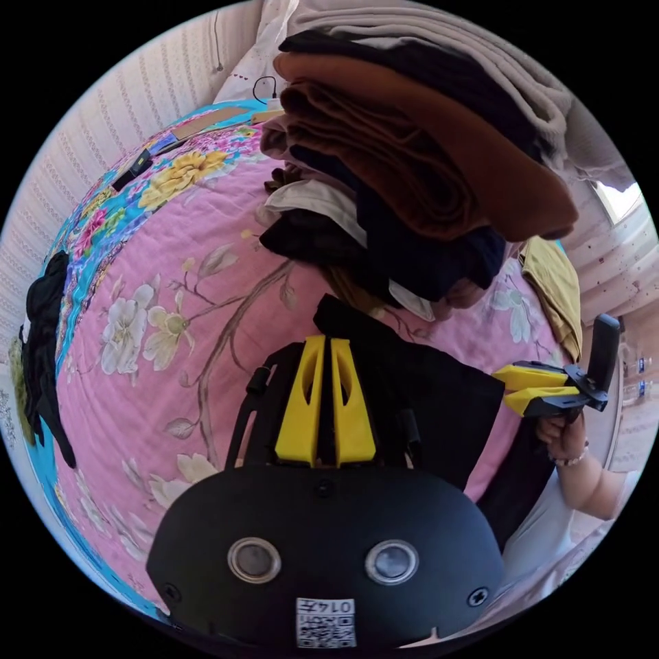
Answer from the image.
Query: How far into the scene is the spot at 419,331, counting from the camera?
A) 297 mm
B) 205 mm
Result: B
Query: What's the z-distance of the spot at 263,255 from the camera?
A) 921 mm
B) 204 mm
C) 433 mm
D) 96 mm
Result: B
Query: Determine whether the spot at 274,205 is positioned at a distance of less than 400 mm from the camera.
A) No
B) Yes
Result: B
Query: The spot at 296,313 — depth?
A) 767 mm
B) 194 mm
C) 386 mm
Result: B
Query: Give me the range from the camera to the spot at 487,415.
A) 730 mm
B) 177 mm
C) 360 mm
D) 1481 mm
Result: B
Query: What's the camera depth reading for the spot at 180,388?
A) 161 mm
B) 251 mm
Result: A
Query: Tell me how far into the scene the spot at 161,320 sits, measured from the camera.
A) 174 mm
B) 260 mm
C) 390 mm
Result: A
